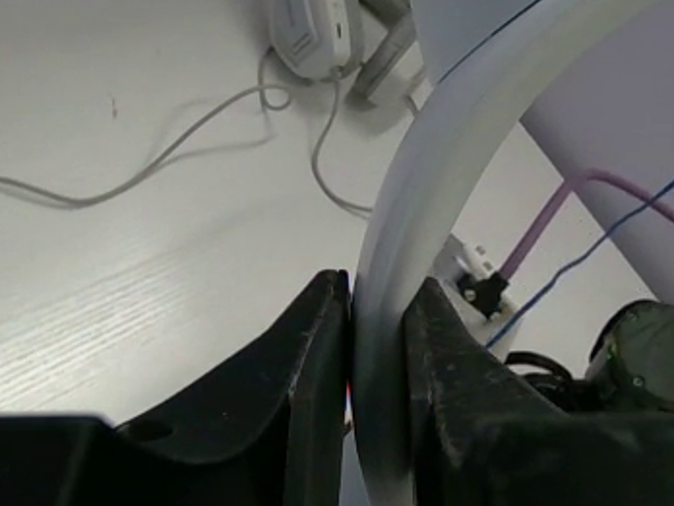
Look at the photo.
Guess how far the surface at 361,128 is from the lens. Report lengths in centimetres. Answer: 74.0 centimetres
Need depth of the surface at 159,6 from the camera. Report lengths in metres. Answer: 0.687 metres
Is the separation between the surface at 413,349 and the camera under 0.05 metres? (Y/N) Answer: N
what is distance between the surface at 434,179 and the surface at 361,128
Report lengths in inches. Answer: 24.9 inches
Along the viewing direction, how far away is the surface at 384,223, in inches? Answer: 4.8 inches
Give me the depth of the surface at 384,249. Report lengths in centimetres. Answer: 12.2 centimetres
